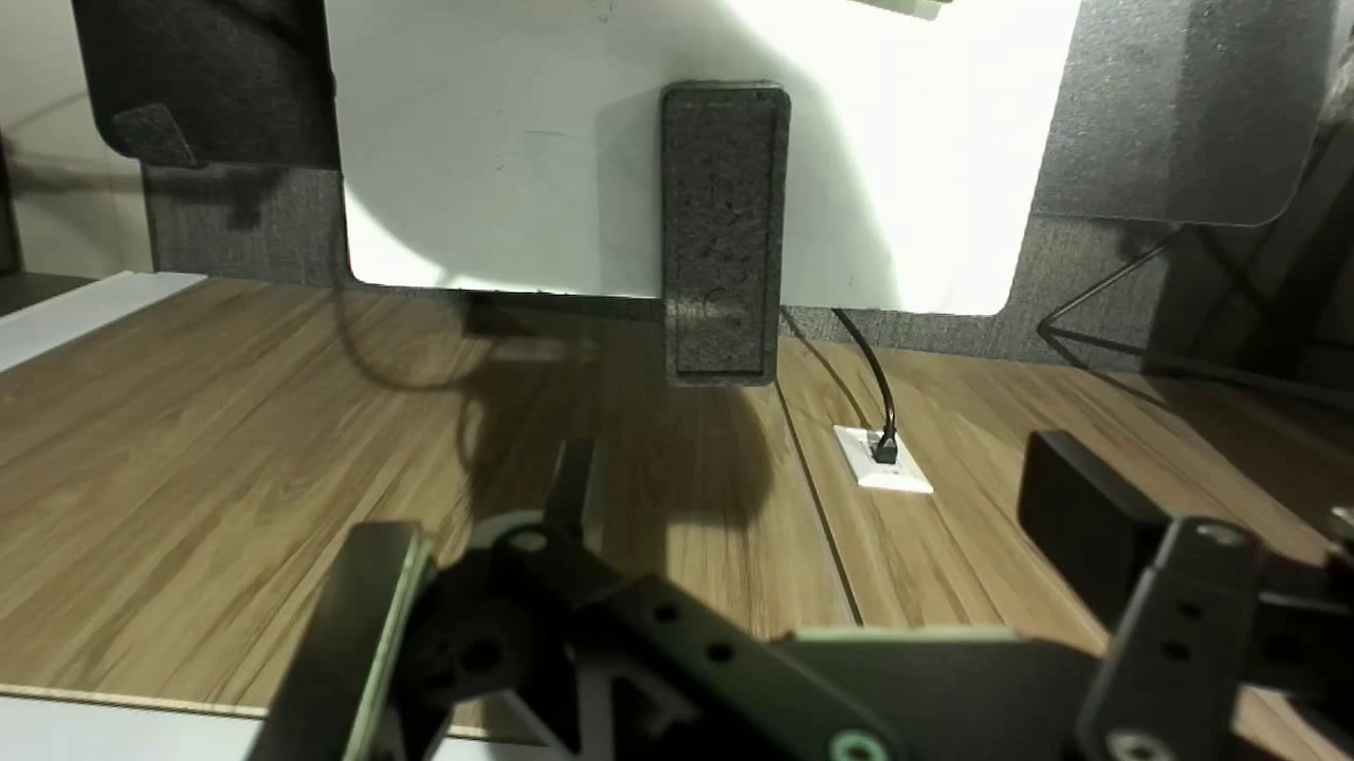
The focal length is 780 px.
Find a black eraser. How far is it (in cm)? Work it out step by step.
Location: (726, 233)
Opposite edges: (720, 385), (726, 82)
Size in the image = √((726 − 720)² + (385 − 82)²) = 303 px
Physical size ≈ 12.8 cm
Depth = focal length × physical size / size in the image = 780 × 12.8 / 303 = 33.0 cm
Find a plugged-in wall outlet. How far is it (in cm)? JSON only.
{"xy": [889, 475], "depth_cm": 90.8}
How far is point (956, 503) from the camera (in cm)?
86.1
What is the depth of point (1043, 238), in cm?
128.9
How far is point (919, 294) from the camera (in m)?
0.355
